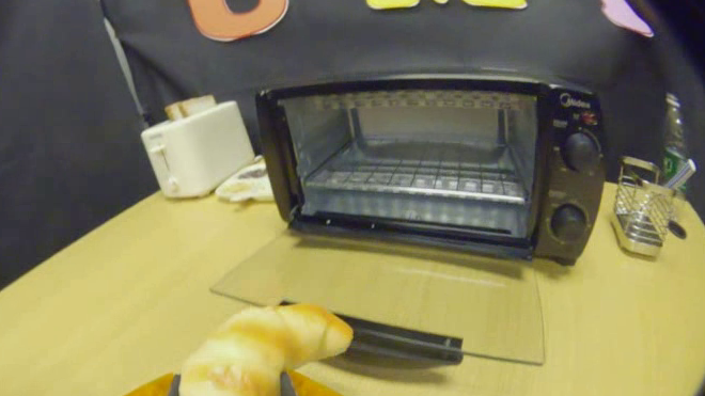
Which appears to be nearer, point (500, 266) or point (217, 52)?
point (500, 266)

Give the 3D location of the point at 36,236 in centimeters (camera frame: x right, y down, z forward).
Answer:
(-86.5, 9.5, 65.2)

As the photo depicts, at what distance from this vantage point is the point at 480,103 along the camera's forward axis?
1.054ft

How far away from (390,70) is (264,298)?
22.85 inches

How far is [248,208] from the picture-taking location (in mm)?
525

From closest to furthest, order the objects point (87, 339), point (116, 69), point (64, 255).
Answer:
point (87, 339), point (64, 255), point (116, 69)

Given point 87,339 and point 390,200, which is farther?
point 390,200

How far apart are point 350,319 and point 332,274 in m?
0.123

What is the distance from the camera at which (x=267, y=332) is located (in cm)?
13.6

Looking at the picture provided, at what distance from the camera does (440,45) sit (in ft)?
2.079

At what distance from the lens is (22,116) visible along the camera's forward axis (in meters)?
0.583

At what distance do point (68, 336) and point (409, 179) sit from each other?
0.490 meters

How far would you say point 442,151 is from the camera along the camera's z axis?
0.552 m

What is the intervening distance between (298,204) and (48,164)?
79.0 cm

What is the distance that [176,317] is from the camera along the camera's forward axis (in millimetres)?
288

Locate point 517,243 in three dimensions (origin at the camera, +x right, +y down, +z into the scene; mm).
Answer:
(180, 45, 334)

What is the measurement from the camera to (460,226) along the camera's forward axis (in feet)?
1.189
